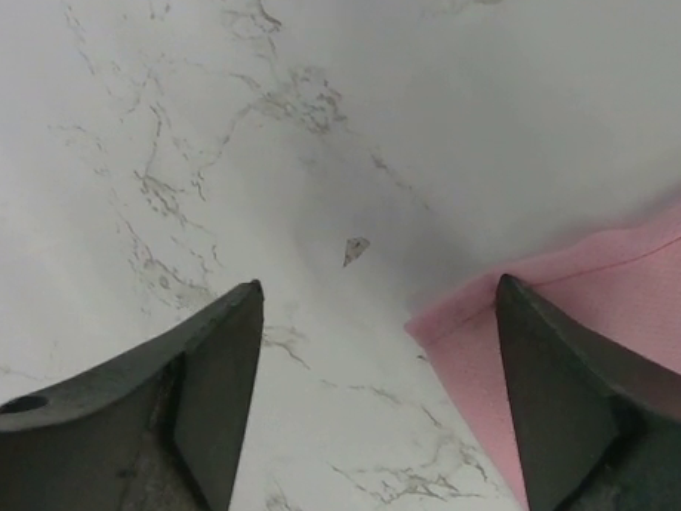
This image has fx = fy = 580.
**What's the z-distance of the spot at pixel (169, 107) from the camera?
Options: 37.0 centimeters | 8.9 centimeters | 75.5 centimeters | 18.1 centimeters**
18.1 centimeters

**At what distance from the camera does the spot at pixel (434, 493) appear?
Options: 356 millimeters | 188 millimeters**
188 millimeters

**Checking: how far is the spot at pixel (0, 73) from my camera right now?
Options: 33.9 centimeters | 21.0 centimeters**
21.0 centimeters

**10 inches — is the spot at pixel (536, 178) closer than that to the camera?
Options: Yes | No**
Yes

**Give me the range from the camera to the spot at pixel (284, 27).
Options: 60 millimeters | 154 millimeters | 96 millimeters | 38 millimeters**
154 millimeters

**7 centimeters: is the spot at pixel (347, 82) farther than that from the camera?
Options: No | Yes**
Yes

